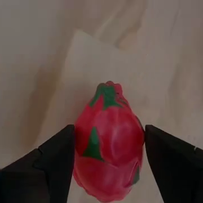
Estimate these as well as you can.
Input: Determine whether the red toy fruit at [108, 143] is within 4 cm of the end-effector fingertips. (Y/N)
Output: Y
